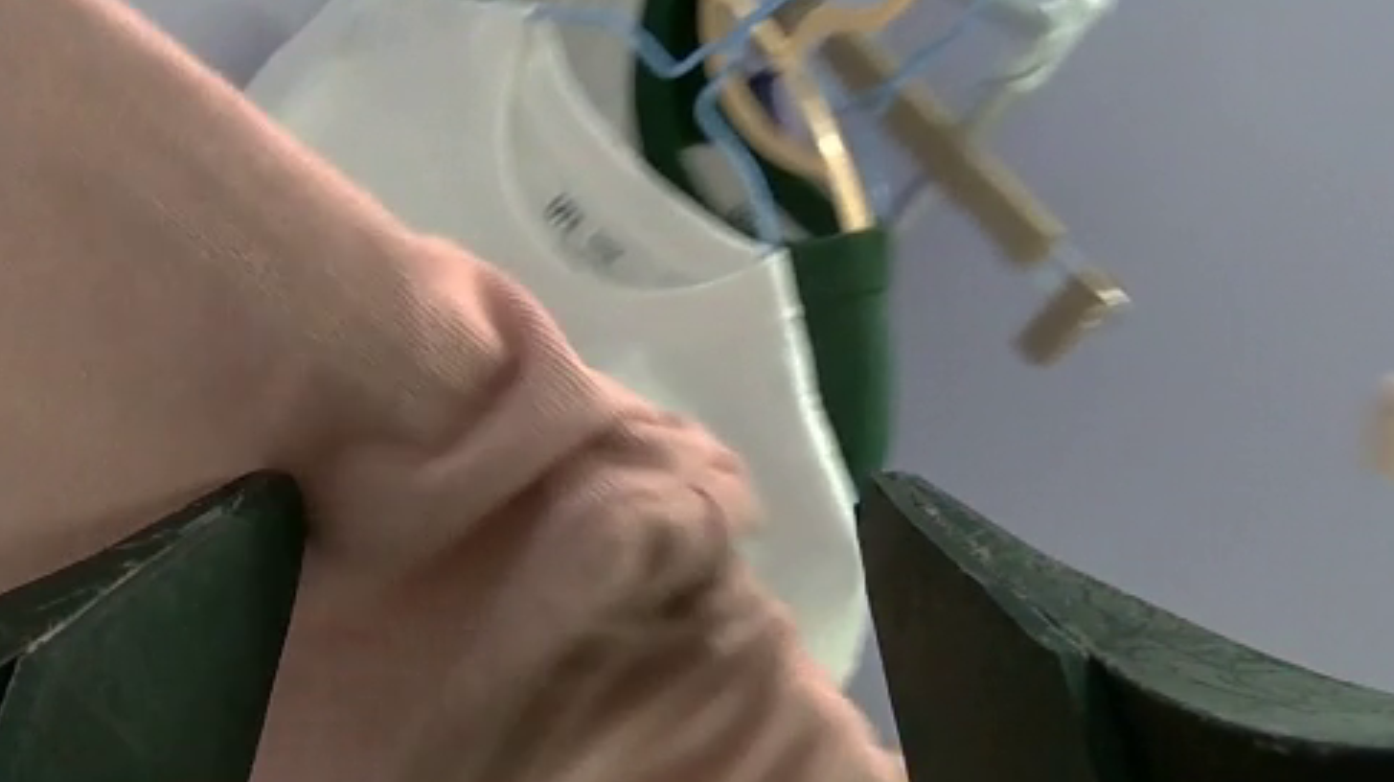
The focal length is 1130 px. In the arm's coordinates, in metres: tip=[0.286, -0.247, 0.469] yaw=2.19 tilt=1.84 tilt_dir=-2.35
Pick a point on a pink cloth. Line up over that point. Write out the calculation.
Pink cloth: at (27, 288)
Spot straight below the gripper: (576, 492)
Error right in the picture ≈ -0.070 m
Error up in the picture ≈ -0.004 m
Picture right, in the arm's axes = (cos(yaw), sin(yaw)) = (cos(2.19), sin(2.19)) = (-0.580, 0.814)
Picture up, in the arm's axes = (-sin(yaw), cos(yaw)) = (-0.814, -0.580)
Move = error right × picture right + error up × picture up = -0.070 × (-0.580, 0.814) + (-0.004) × (-0.814, -0.580) = (0.044, -0.055) m
Goal = tip + move = (0.286, -0.247) + (0.044, -0.055) = (0.330, -0.302) m
Distance to move = √(0.044² + (-0.055)²) = 0.070 m
Already lined up (within 0.02 m)? 0.070 ≥ 0.02, so no
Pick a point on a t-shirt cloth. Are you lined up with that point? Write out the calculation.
T-shirt cloth: at (429, 87)
Spot straight below the gripper: (576, 492)
Error right in the picture ≈ -0.025 m
Error up in the picture ≈ 0.413 m
Picture right, in the arm's axes = (cos(yaw), sin(yaw)) = (cos(2.19), sin(2.19)) = (-0.580, 0.814)
Picture up, in the arm's axes = (-sin(yaw), cos(yaw)) = (-0.814, -0.580)
Move = error right × picture right + error up × picture up = -0.025 × (-0.580, 0.814) + 0.413 × (-0.814, -0.580) = (-0.322, -0.260) m
Goal = tip + move = (0.286, -0.247) + (-0.322, -0.260) = (-0.036, -0.507) m
Distance to move = √((-0.322)² + (-0.260)²) = 0.414 m
Lined up (within 0.02 m)? 0.414 ≥ 0.02, so no
